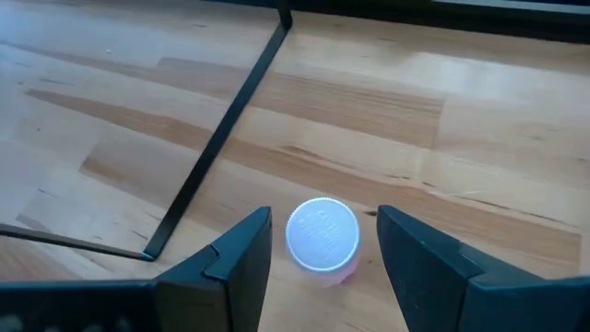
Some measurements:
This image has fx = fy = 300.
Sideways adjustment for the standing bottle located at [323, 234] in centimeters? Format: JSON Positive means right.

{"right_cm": -0.3}

